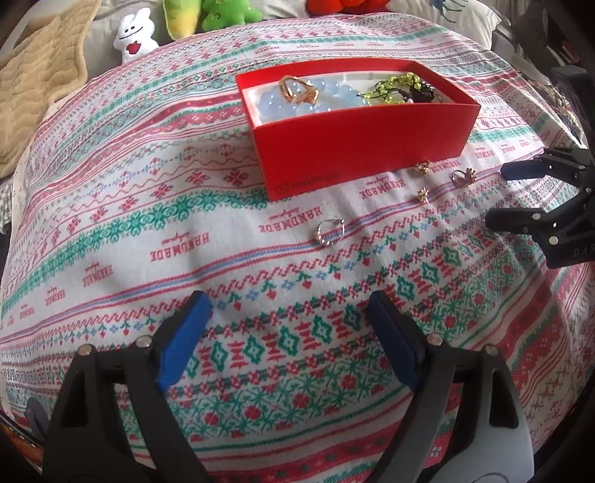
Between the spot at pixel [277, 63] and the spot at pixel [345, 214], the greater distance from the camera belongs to the spot at pixel [277, 63].
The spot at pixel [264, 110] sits 132 millimeters from the camera.
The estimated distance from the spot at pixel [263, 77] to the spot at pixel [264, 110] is 51 millimeters.
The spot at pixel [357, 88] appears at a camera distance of 152 millimeters.
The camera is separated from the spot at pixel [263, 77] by 152 millimeters.
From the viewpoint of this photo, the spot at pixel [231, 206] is 139 millimeters away.
